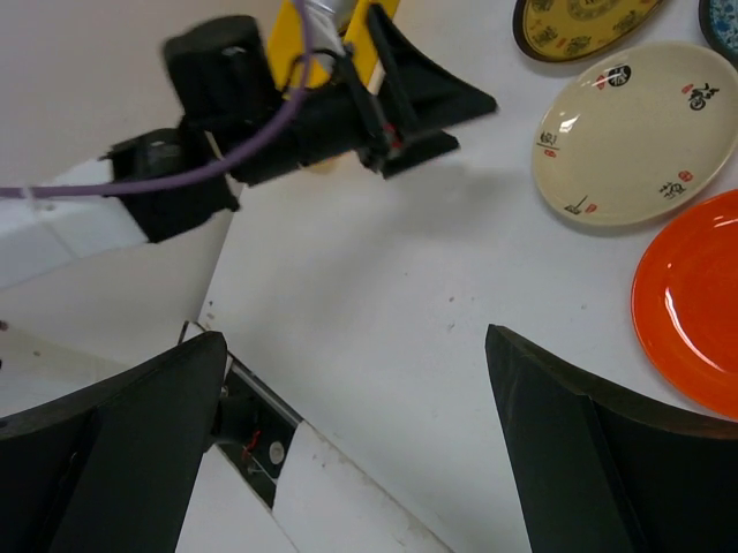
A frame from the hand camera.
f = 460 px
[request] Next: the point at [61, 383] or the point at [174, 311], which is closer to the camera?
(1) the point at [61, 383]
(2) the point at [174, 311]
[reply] (1)
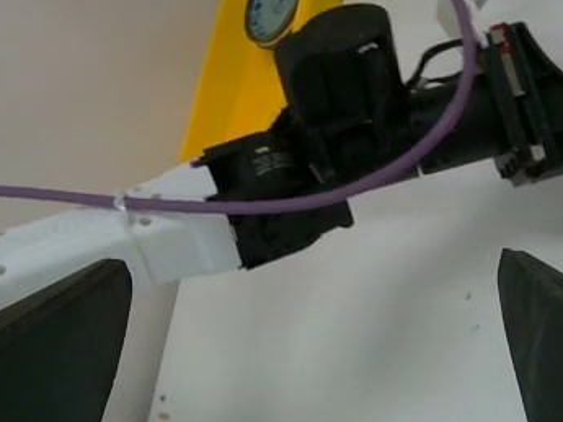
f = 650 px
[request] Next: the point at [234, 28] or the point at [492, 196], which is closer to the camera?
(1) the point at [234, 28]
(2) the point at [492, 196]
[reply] (2)
